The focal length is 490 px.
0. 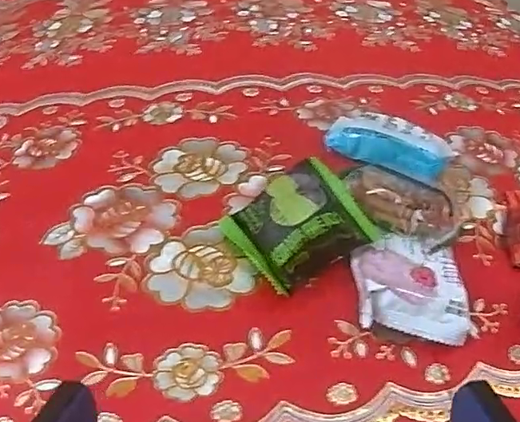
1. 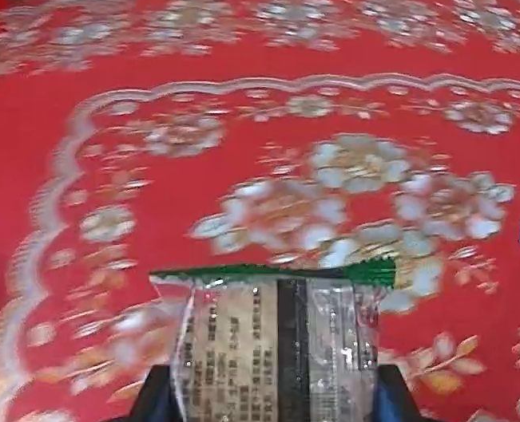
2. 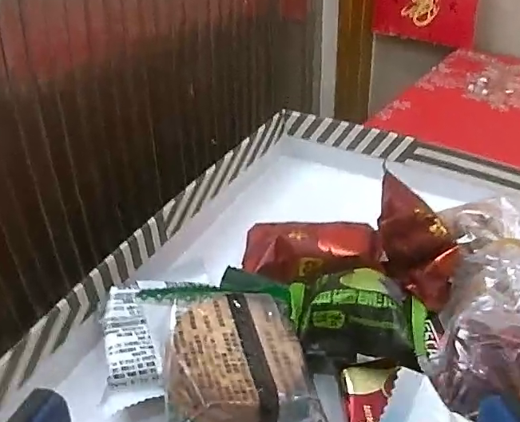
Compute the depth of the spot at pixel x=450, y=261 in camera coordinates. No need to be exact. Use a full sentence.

From the look of it, the spot at pixel x=450, y=261 is 22 cm from the camera.

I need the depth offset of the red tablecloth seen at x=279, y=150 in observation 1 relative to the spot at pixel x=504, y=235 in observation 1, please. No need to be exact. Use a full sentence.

The additional distance from the camera to the red tablecloth seen at x=279, y=150 in observation 1, beyond the spot at pixel x=504, y=235 in observation 1, is 6 cm.

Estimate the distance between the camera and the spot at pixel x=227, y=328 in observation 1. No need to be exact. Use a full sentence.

The distance between the camera and the spot at pixel x=227, y=328 in observation 1 comes out to 11 cm.

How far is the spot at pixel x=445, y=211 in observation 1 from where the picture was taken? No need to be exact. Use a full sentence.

The distance from the camera to the spot at pixel x=445, y=211 in observation 1 is 25 cm.

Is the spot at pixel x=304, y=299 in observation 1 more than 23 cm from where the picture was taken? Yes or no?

no

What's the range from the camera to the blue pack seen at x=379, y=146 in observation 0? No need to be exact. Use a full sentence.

The range from the camera to the blue pack seen at x=379, y=146 in observation 0 is 30 cm.

